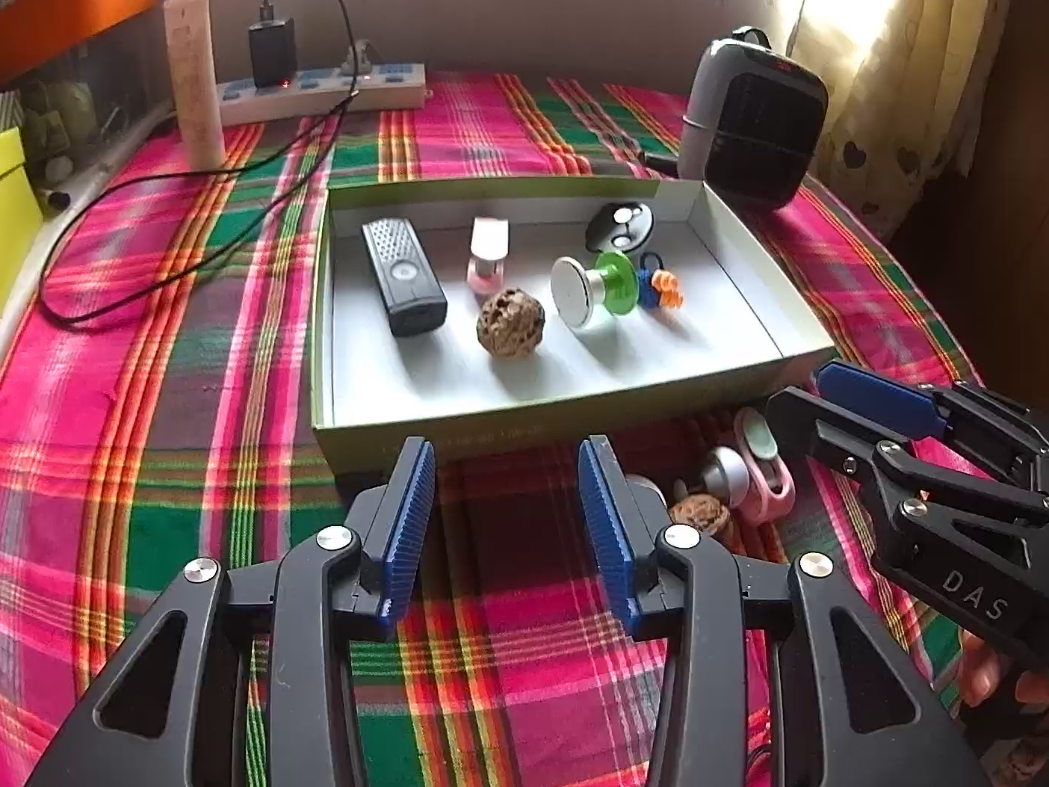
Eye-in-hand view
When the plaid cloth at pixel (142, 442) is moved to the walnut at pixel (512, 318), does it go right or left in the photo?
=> Right
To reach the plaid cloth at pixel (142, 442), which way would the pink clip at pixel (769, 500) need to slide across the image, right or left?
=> Left
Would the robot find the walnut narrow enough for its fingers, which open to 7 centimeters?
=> Yes
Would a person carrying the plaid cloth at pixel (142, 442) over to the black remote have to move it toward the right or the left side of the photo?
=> Right
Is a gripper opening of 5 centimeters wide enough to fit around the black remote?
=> Yes
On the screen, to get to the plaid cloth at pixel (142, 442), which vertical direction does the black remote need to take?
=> Down
